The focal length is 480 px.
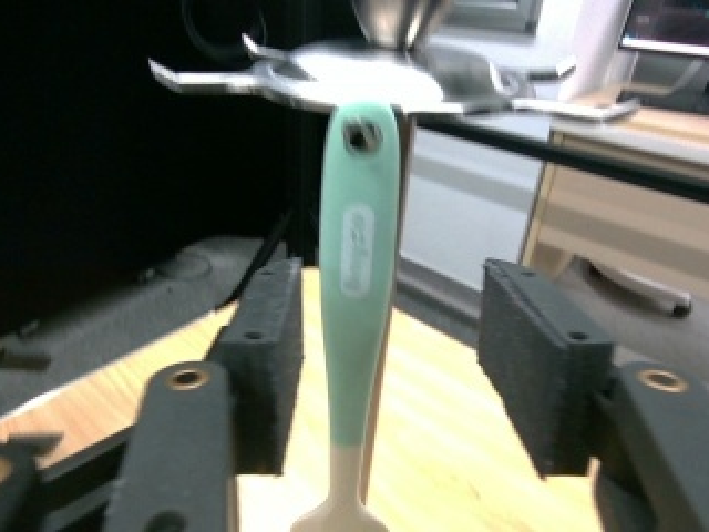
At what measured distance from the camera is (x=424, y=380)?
0.584 metres

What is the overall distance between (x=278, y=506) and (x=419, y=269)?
1448mm

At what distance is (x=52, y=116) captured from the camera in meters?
1.287

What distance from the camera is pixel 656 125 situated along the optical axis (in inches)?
47.24

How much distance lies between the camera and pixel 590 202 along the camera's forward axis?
54.24 inches

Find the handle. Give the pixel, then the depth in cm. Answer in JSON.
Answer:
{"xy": [360, 267], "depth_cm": 11.3}

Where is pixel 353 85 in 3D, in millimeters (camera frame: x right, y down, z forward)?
(0, -47, 124)

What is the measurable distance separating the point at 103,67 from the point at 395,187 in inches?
59.73

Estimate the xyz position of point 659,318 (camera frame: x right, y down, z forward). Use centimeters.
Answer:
(110.3, 18.9, 174.2)

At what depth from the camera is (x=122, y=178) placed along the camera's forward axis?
152.9cm

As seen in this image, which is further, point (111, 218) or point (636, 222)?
point (111, 218)

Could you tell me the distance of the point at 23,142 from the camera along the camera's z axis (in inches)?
49.58

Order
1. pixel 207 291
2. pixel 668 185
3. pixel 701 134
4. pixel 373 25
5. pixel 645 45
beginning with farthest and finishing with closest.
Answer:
pixel 207 291 → pixel 645 45 → pixel 701 134 → pixel 668 185 → pixel 373 25

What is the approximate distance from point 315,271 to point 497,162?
921 mm

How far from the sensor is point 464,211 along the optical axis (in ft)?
5.331

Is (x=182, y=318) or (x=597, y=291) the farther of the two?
(x=597, y=291)

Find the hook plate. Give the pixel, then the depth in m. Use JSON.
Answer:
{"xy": [371, 76], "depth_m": 0.127}

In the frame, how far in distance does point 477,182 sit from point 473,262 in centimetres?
28.6

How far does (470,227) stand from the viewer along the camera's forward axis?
5.354 ft
